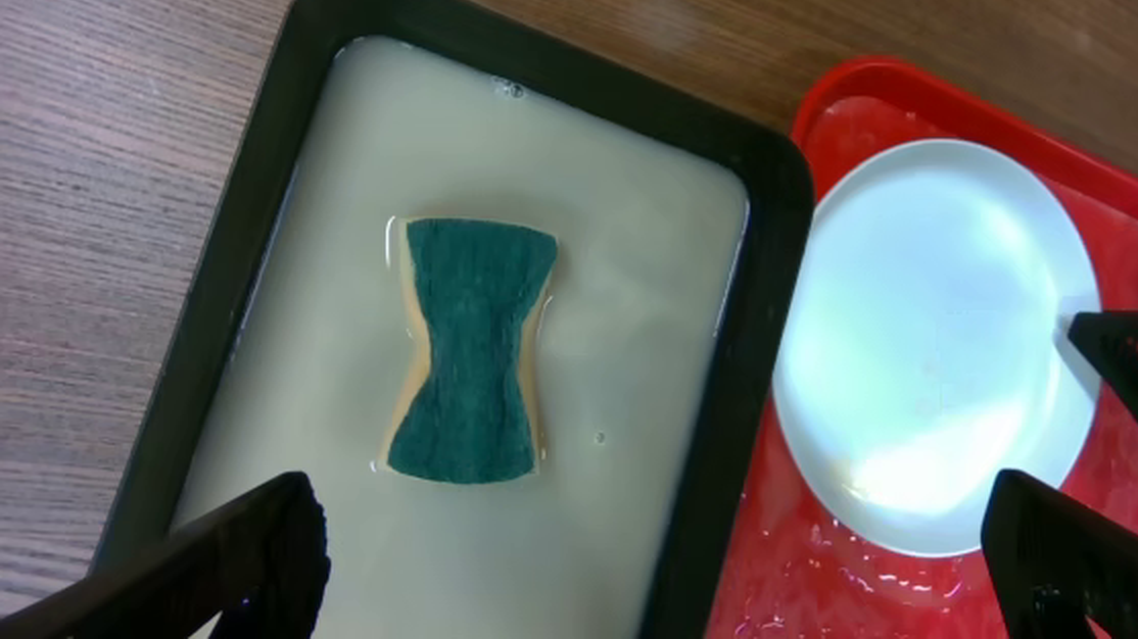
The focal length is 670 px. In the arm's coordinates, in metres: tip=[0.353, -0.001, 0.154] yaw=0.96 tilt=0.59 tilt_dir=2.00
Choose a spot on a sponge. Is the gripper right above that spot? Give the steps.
Sponge: pixel (475, 262)
Where the gripper would land: (521, 387)
Error right in the image ~ -0.016 m
Error up in the image ~ 0.042 m
Image right, in the arm's axes = (cos(yaw), sin(yaw)) = (cos(0.96), sin(0.96)) = (0.574, 0.819)
Image up, in the arm's axes = (-sin(yaw), cos(yaw)) = (-0.819, 0.574)
Move = error right * image right + error up * image up = -0.016 * (0.574, 0.819) + 0.042 * (-0.819, 0.574) = (-0.044, 0.011) m
Target = tip + move = (0.353, -0.001) + (-0.044, 0.011) = (0.309, 0.010) m
Distance to move = sqrt((-0.044)**2 + 0.011**2) = 0.045 m
Lined up (within 0.02 m)? 0.045 >= 0.02, so no
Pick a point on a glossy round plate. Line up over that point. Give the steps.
Glossy round plate: pixel (936, 384)
Where the gripper would land: (521, 387)
Error right in the image ~ 0.200 m
Error up in the image ~ -0.009 m
Image right, in the arm's axes = (cos(yaw), sin(yaw)) = (cos(0.96), sin(0.96)) = (0.574, 0.819)
Image up, in the arm's axes = (-sin(yaw), cos(yaw)) = (-0.819, 0.574)
Move = error right * image right + error up * image up = 0.200 * (0.574, 0.819) + (-0.009) * (-0.819, 0.574) = (0.122, 0.159) m
Target = tip + move = (0.353, -0.001) + (0.122, 0.159) = (0.475, 0.158) m
Distance to move = sqrt(0.122**2 + 0.159**2) = 0.200 m
Lined up before moving (within 0.02 m)? 0.200 >= 0.02, so no
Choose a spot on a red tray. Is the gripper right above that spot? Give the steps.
Red tray: pixel (814, 584)
Where the gripper would land: (521, 387)
Error right in the image ~ 0.134 m
Error up in the image ~ -0.095 m
Image right, in the arm's axes = (cos(yaw), sin(yaw)) = (cos(0.96), sin(0.96)) = (0.574, 0.819)
Image up, in the arm's axes = (-sin(yaw), cos(yaw)) = (-0.819, 0.574)
Move = error right * image right + error up * image up = 0.134 * (0.574, 0.819) + (-0.095) * (-0.819, 0.574) = (0.155, 0.055) m
Target = tip + move = (0.353, -0.001) + (0.155, 0.055) = (0.508, 0.054) m
Distance to move = sqrt(0.155**2 + 0.055**2) = 0.164 m
Lined up (within 0.02 m)? 0.164 >= 0.02, so no
